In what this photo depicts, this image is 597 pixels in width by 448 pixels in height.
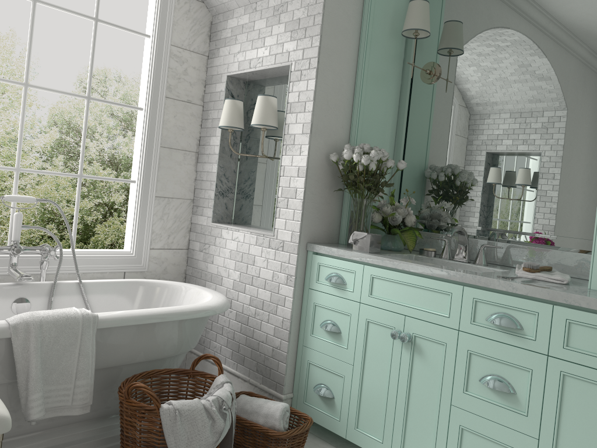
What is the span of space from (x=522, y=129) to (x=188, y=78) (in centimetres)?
236

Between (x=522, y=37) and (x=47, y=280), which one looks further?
(x=47, y=280)

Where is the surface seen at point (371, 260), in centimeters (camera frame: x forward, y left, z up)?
(281, -40, -32)

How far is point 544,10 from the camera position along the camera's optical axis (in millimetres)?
2956

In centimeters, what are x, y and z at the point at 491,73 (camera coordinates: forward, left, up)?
(316, -118, 79)

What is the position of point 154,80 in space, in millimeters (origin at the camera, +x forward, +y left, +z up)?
(3700, 1034, 870)

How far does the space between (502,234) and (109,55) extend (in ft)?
24.7

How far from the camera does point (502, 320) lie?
225 cm

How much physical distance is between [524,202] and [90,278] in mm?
2806

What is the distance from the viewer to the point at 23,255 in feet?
10.5

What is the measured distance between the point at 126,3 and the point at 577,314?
866 centimetres

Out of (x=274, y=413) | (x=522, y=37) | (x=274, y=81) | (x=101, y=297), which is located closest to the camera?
(x=274, y=413)

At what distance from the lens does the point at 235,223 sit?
3.90 meters

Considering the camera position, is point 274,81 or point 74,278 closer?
point 74,278

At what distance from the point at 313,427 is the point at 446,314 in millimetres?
1292

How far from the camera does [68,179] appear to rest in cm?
829

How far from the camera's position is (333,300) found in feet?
9.85

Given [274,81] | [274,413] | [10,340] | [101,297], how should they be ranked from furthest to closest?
1. [274,81]
2. [101,297]
3. [274,413]
4. [10,340]

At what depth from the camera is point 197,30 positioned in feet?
12.8

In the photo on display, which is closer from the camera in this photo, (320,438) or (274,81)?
(320,438)

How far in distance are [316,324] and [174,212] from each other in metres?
1.47

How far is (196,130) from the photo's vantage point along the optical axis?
3.97 m

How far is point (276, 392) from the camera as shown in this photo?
10.4 ft
